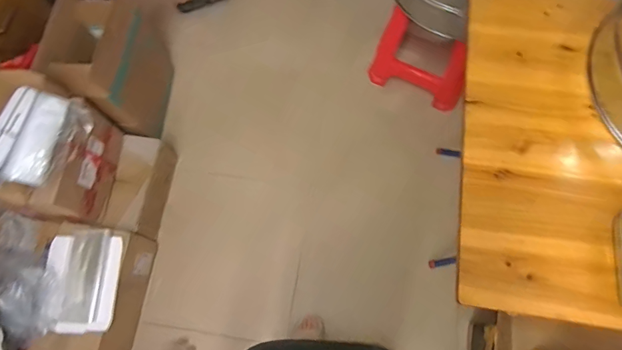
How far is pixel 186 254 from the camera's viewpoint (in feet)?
4.896

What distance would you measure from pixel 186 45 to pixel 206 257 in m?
1.113

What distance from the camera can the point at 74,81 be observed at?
3.925 ft

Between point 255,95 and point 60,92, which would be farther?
point 255,95

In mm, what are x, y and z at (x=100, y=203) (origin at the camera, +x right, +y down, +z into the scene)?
(-724, 96, 1353)

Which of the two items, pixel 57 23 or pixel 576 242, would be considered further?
pixel 57 23

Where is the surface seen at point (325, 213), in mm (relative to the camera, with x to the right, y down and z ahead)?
(57, 145, 1499)

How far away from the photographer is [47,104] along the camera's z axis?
3.653ft

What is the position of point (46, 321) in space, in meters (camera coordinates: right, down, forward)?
(-0.779, 0.429, 1.158)

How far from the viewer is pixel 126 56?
1.261m

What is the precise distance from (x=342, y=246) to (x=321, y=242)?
0.084 meters

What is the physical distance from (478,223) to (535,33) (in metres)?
0.484

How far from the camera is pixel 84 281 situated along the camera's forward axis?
1.218 meters

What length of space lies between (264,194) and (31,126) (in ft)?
2.544

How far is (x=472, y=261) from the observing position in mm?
753

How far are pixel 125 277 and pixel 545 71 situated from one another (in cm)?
132.5

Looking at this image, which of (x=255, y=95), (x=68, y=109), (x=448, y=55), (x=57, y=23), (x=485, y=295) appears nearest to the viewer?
(x=485, y=295)

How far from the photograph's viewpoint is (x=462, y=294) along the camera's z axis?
2.433ft

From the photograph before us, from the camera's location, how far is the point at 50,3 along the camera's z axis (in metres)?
1.299

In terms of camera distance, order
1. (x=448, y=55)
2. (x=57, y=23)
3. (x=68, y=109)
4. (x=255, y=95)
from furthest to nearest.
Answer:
1. (x=255, y=95)
2. (x=448, y=55)
3. (x=57, y=23)
4. (x=68, y=109)

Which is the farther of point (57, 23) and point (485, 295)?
point (57, 23)

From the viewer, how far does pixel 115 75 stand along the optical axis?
4.160 ft

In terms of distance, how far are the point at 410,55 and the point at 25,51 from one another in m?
1.357
